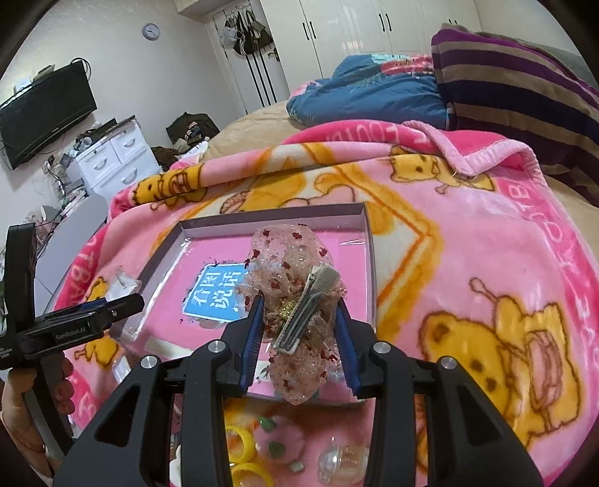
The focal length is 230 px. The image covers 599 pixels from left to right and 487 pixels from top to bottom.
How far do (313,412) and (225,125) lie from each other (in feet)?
10.71

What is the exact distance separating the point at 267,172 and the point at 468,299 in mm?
406

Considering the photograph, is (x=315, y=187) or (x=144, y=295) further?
(x=315, y=187)

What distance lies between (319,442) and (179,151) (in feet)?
6.52

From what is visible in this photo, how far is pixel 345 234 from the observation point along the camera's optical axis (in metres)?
0.30

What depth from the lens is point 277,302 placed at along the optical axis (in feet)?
0.38

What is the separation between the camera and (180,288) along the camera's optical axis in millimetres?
291

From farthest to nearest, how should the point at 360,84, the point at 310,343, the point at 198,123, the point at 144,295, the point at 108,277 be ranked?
the point at 198,123, the point at 360,84, the point at 108,277, the point at 144,295, the point at 310,343

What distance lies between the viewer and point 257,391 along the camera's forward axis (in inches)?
6.85

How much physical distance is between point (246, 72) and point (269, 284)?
3.43 m

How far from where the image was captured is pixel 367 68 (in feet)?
1.50

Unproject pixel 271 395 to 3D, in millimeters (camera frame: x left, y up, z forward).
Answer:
(24, -128, 169)

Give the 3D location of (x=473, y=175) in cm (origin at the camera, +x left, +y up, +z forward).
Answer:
(-30.8, 12.7, 30.4)

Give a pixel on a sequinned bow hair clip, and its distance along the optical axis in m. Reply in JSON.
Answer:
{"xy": [296, 300], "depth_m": 0.112}

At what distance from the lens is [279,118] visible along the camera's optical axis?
3.173 feet

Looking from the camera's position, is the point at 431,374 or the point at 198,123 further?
the point at 198,123

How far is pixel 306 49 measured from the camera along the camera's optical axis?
68.73 inches

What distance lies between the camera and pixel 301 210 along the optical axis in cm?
30.6

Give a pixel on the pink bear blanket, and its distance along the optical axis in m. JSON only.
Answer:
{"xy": [487, 262], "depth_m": 0.199}
